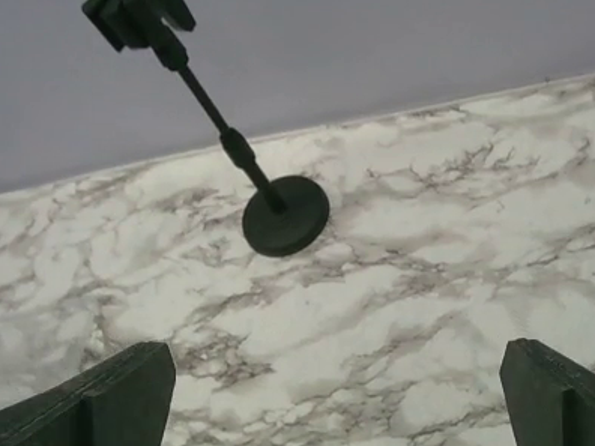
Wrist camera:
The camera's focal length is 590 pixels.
### The point at x=134, y=227 — depth? Tell me briefly.
In camera coordinates, the point at x=134, y=227 has a depth of 82.2 cm.

### Find the depth of the point at x=340, y=90. Tell me briefly.
The depth of the point at x=340, y=90 is 74.3 cm.

### What's the depth of the point at x=316, y=36 in this frame? Tell me briefly.
The point at x=316, y=36 is at a depth of 68.2 cm.

